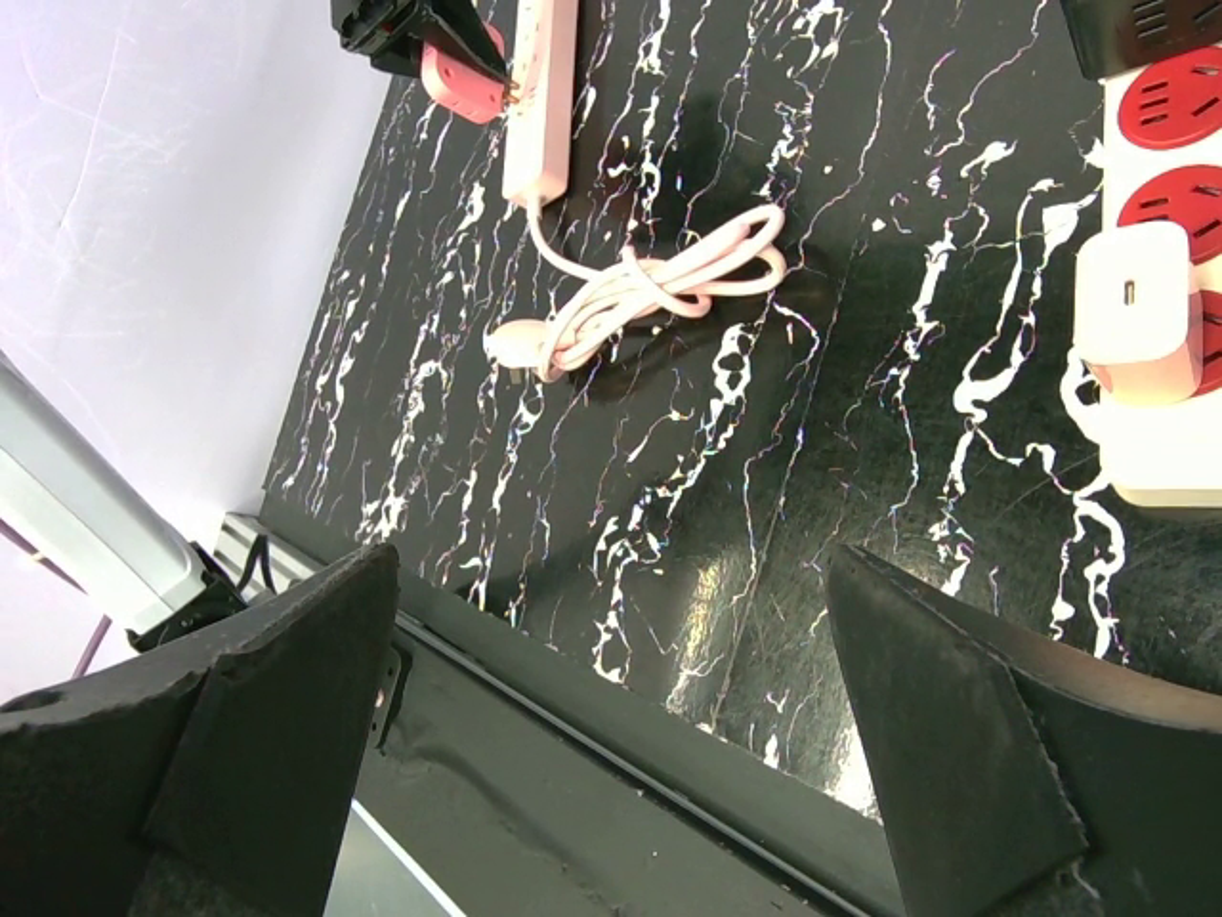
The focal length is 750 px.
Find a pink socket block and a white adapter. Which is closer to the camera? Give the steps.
Pink socket block: pixel (455, 86), depth ≈ 48.0 cm
White adapter: pixel (1138, 300), depth ≈ 21.1 cm
Depths: 21.1 < 48.0
Answer: white adapter
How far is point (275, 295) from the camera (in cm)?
79.8
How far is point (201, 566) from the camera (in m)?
0.48
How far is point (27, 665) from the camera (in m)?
0.71
